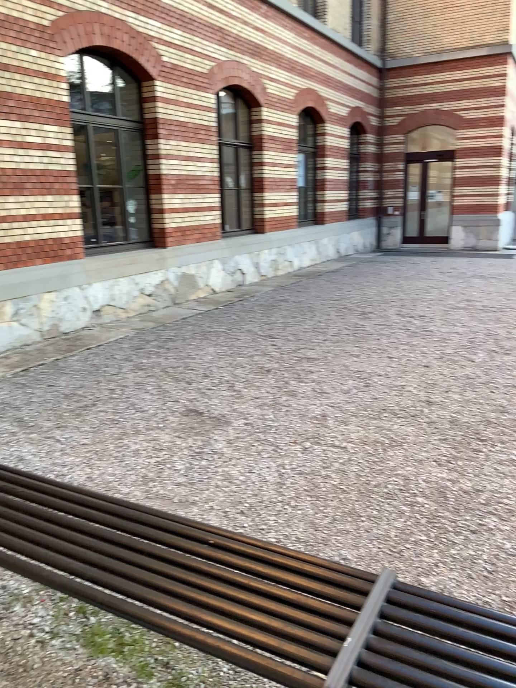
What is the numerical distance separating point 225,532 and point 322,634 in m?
0.58

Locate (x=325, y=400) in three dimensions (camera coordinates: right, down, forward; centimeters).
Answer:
(56, 52, 467)

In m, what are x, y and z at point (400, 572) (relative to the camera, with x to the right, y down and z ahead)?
(0.64, 1.05, 2.54)

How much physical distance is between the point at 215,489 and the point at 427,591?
180 centimetres

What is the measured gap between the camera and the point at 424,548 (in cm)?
270

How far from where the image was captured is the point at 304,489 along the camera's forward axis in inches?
130

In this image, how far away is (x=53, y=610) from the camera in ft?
7.72

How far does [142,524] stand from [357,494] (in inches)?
58.6

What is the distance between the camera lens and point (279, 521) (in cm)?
297

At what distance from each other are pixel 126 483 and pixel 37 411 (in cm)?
152

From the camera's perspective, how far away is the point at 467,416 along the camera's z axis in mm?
4215

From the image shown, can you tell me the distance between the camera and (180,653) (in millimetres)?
2104

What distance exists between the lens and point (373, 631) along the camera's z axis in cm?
157

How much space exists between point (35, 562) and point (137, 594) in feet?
1.42

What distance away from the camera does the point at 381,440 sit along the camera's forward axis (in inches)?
153

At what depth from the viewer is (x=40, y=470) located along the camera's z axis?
3555mm

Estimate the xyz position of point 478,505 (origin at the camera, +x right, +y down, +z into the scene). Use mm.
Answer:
(1183, 902, 3045)
